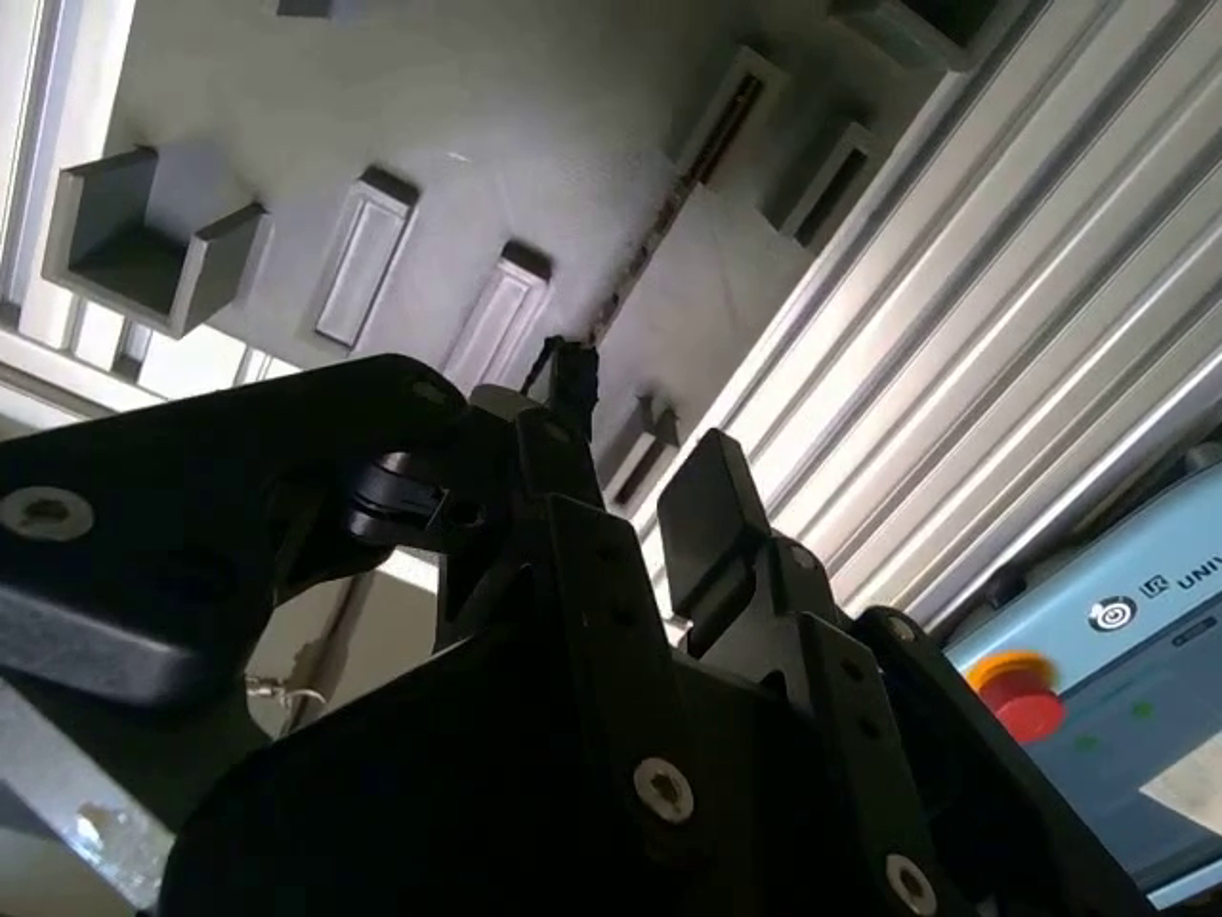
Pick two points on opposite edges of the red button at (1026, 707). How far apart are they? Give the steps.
True size: about 3.0 cm
Edge pixels: (1003, 671), (1046, 736)
Size in pixels = sqrt((1046 - 1003)^2 + (736 - 671)^2) = 78 px
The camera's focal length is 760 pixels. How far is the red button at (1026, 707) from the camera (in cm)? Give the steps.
Depth = focal length * true size / size in pixels = 760 * 3.0 / 78 = 29.2 cm
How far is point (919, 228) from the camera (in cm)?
24.7
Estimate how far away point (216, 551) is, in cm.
7.0
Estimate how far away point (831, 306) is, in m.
0.260
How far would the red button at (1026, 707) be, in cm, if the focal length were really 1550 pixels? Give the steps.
Depth = focal length * true size / size in pixels = 1550 * 3.0 / 78 = 59.6 cm
